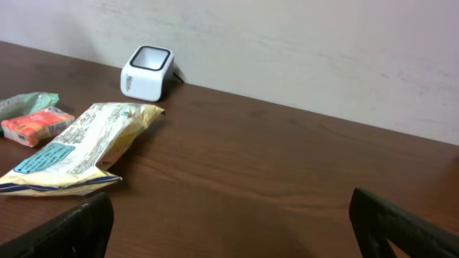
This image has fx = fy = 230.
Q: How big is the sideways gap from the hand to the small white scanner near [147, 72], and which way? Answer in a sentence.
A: I'd say 0.169 m to the left.
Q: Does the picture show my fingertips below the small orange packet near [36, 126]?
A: Yes.
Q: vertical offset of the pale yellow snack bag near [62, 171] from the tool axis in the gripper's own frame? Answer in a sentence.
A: Move the gripper 0.074 m down.
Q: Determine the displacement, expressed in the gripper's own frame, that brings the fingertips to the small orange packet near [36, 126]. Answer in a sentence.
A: Move 0.265 m to the left, 0.059 m down and 0.216 m forward.
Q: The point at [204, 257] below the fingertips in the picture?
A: Yes.
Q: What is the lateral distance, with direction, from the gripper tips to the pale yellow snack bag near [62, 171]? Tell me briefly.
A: Roughly 0.177 m to the left.
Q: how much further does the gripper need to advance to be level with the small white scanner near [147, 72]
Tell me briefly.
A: About 0.413 m, forward only.
